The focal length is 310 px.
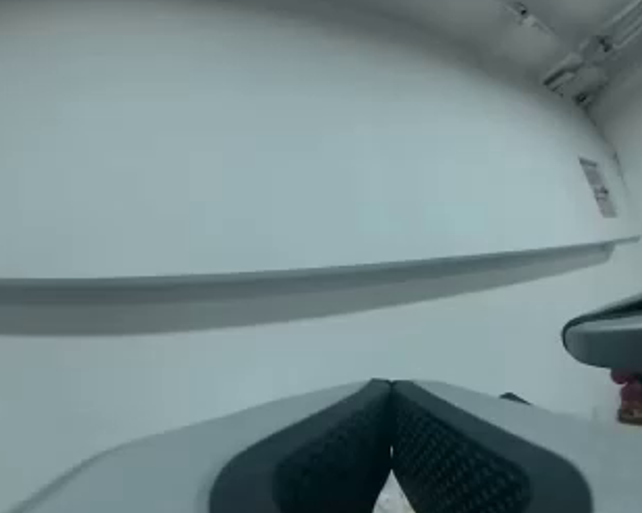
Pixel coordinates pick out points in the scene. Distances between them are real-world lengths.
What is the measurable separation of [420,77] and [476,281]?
117.9 centimetres

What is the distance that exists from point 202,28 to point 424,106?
1154mm

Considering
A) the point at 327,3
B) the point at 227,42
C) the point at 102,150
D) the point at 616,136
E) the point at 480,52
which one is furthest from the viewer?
the point at 616,136

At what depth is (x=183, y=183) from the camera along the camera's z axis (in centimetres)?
100.4

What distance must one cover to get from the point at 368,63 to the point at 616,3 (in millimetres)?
2200

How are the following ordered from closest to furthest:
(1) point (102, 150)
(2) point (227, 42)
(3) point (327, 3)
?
(1) point (102, 150)
(2) point (227, 42)
(3) point (327, 3)

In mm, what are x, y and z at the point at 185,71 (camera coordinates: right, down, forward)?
(-567, -718, 1128)

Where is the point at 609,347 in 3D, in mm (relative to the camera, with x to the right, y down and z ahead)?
(158, 57, 128)

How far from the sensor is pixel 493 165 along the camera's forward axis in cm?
149.6

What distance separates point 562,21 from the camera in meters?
1.578

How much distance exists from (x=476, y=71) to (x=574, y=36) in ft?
3.467

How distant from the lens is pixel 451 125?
148.9 cm

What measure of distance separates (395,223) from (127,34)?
1398 millimetres

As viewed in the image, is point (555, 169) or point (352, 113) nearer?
point (352, 113)

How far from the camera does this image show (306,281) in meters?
1.183

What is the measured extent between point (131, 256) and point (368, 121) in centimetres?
106.1

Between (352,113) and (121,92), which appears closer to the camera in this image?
(121,92)

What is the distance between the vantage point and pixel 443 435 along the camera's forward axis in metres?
0.077

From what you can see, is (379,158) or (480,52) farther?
(480,52)

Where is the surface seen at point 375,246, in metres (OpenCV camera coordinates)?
(0.194, -0.037, 1.123)

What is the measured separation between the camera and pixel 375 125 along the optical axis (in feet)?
4.316

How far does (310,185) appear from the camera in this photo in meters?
1.129

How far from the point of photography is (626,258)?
1958 millimetres
